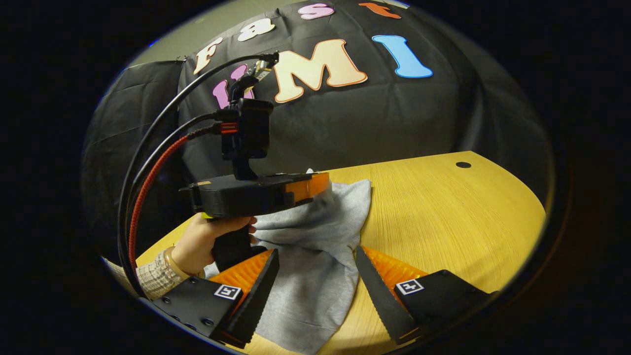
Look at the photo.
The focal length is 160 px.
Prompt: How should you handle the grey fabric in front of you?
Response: Pinch a fold of it gently and lift slowly so it doesn't snag or drag.

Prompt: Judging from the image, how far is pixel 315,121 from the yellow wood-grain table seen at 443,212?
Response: 527mm.

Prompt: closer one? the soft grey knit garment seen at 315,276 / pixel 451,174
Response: The soft grey knit garment seen at 315,276.

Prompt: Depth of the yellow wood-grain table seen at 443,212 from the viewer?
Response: 209mm.

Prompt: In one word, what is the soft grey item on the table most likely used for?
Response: Wearing

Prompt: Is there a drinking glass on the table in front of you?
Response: No, there isn't.

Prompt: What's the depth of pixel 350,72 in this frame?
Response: 437mm.

